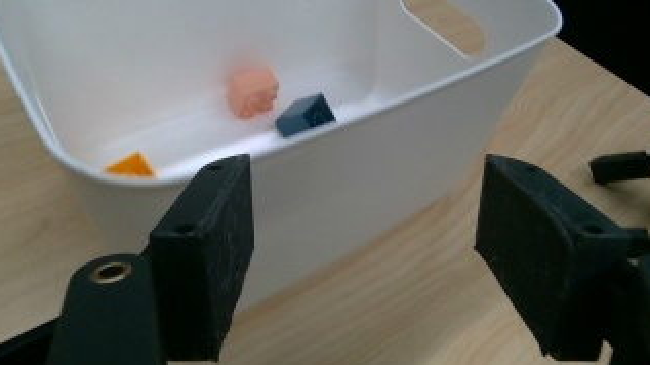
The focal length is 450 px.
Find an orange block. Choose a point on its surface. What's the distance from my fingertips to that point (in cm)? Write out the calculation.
Where the fingertips would meet: pixel (362, 194), depth ≈ 11.4 cm
Orange block: pixel (253, 89), depth ≈ 33.4 cm
Ahead = object depth − fingertip depth = 33.4 − 11.4 = 22.0 cm
Right of the fingertips ≈ -6.3 cm
Down from the fingertips ≈ -6.4 cm
Straight-line distance = √(ahead² + right² + down²) = √(22.0² + (-6.3)² + (-6.4)²) = 23.8 cm
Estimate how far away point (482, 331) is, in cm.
27.2
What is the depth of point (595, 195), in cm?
36.4
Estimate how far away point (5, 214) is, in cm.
27.6
